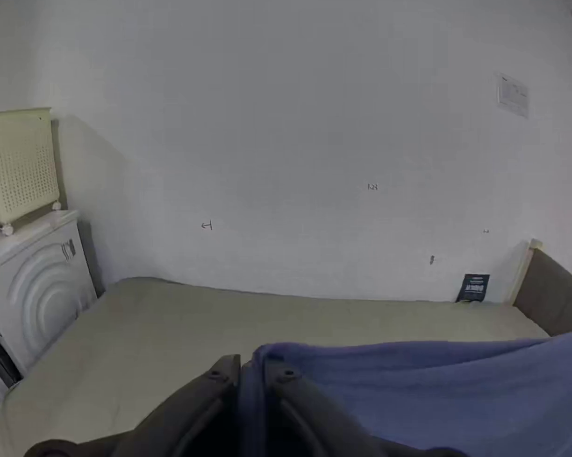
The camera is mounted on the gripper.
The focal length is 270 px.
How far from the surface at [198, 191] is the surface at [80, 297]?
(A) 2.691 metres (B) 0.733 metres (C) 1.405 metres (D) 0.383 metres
B
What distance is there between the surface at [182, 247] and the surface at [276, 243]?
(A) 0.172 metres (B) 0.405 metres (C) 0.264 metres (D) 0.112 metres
B
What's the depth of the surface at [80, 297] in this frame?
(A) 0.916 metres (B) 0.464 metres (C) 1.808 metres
A
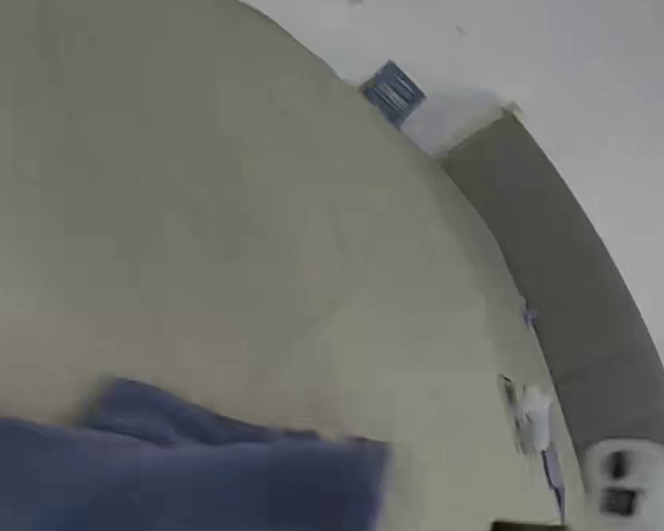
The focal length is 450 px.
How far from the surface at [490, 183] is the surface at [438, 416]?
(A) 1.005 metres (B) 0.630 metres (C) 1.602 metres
A
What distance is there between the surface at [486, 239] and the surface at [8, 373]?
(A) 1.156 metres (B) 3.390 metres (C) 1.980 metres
A
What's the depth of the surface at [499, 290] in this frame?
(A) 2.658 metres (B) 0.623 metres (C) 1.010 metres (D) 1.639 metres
C
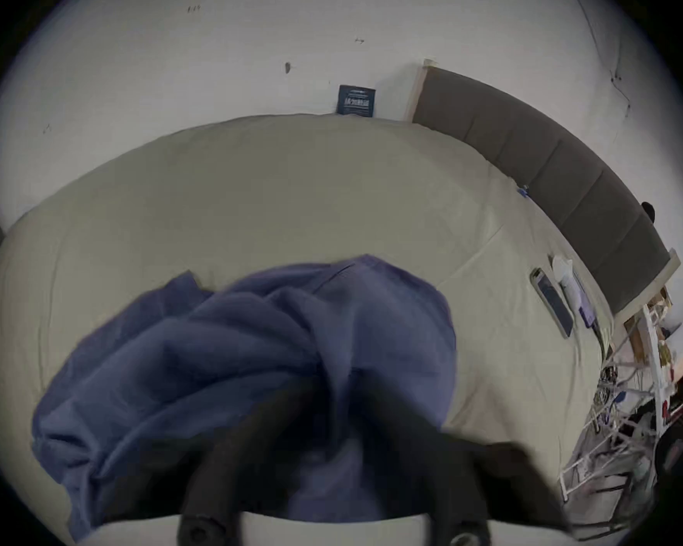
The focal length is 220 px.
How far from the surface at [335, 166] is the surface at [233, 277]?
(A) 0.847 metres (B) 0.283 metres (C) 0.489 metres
B
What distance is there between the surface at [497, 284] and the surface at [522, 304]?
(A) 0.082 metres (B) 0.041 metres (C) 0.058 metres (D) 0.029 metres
C
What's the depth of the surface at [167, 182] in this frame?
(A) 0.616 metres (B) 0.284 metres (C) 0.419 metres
B
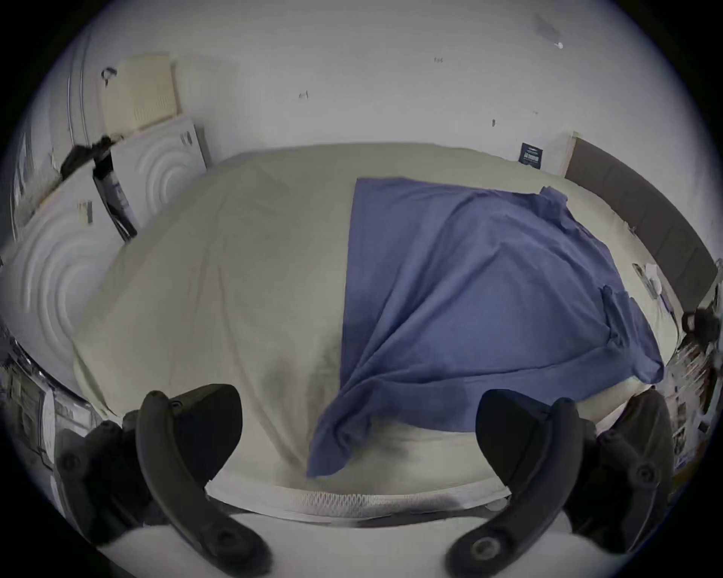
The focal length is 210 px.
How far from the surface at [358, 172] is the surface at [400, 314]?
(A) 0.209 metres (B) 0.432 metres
B
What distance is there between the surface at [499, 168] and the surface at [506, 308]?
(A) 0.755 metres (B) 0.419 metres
A
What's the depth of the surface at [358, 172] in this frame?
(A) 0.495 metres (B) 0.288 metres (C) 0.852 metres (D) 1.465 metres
A
